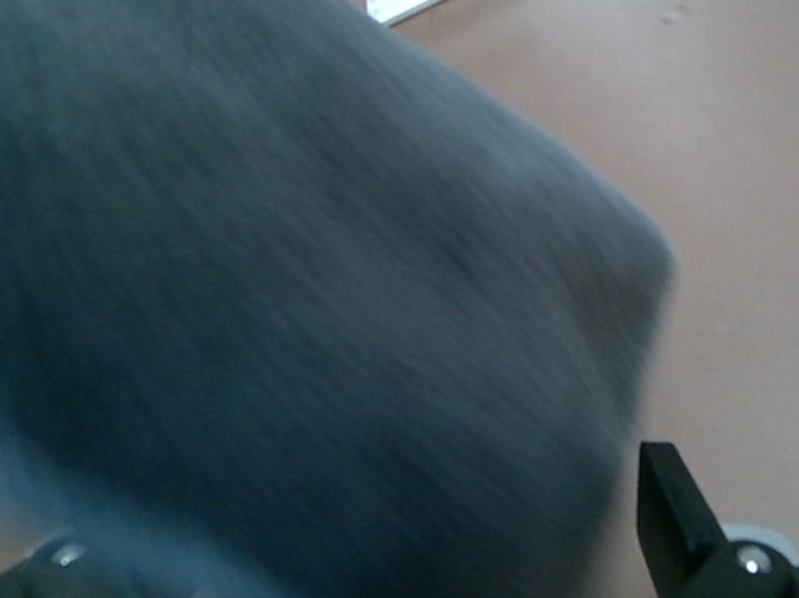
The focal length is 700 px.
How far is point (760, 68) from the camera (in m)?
0.583
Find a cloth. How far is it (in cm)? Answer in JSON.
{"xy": [233, 237], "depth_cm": 11.2}
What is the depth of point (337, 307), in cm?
11.9
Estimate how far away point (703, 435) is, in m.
0.397
